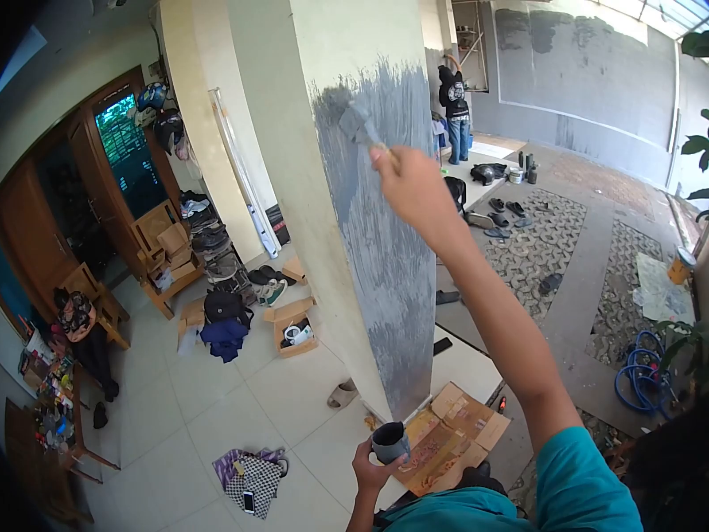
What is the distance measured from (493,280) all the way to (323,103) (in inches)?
11.92

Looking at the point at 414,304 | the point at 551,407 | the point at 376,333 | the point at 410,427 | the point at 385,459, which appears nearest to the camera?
the point at 551,407

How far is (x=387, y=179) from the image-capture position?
0.28 m

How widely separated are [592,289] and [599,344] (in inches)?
20.35

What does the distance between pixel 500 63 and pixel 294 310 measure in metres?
4.93

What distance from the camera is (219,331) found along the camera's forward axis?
5.878 feet

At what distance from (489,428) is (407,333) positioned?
899 millimetres

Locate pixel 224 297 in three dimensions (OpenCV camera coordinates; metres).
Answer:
(-0.940, 0.222, 1.791)

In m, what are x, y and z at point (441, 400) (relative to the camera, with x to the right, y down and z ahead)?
(0.448, 0.715, 1.257)

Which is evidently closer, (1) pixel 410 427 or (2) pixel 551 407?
(2) pixel 551 407

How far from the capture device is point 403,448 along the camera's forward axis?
0.46m

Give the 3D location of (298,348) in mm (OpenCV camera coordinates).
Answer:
(-369, 535, 1707)

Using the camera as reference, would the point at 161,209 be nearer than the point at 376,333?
No

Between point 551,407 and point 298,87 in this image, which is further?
point 298,87

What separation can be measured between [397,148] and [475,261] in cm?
15.5

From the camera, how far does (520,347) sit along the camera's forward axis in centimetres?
23.9

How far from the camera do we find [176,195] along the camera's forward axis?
2088 mm

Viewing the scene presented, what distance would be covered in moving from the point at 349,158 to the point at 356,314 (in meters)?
0.34

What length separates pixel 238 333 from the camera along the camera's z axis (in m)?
1.77

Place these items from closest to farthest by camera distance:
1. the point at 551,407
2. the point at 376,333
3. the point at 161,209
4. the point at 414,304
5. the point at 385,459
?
the point at 551,407, the point at 385,459, the point at 376,333, the point at 414,304, the point at 161,209

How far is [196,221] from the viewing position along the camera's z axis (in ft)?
7.06

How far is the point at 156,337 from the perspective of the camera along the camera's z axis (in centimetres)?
185.0

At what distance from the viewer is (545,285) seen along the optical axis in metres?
1.72
